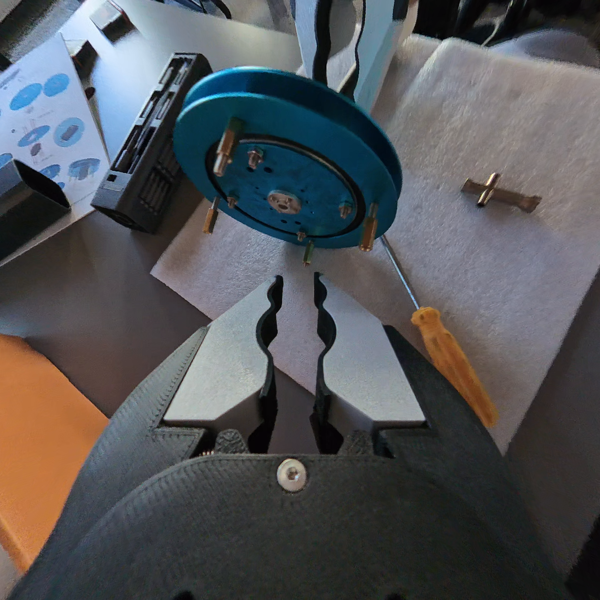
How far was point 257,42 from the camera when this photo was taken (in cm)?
27.8

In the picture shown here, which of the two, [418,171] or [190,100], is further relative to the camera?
[418,171]

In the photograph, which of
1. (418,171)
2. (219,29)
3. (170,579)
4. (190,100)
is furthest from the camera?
(219,29)

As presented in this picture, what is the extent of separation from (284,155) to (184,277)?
152mm

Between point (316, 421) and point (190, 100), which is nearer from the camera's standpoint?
point (190, 100)

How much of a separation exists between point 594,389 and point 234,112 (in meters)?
0.228

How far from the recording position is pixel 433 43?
0.223 meters

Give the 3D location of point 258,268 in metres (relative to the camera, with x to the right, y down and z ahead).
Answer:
(-0.034, -0.026, 0.203)

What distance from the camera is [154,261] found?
22.9 cm

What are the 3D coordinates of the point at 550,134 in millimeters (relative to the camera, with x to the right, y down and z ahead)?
(180, -118, 180)

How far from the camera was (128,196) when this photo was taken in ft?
0.674

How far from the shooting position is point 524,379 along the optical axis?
147mm

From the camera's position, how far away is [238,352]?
84 millimetres

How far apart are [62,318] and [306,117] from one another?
0.919 feet

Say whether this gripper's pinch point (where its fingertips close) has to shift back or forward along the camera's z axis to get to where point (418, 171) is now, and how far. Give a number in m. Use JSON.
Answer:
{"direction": "forward", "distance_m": 0.042}

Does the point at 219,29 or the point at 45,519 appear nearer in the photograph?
the point at 45,519

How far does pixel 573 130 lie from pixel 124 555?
0.307 m

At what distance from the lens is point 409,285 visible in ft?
0.554

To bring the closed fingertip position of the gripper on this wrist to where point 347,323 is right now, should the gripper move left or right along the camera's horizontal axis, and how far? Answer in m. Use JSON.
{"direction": "right", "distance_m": 0.019}

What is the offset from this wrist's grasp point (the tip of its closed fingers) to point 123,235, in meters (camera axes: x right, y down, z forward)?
(-0.172, -0.049, 0.092)

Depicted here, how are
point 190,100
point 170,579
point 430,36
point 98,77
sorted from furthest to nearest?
point 430,36, point 98,77, point 190,100, point 170,579

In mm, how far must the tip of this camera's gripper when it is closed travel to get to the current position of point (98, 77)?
413

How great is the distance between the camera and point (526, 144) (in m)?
0.182

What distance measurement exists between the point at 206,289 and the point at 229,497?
0.588ft

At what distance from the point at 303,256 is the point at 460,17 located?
88.7 centimetres

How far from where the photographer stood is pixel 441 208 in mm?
183

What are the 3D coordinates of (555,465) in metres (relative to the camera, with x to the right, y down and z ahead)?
(0.138, 0.089, 0.136)
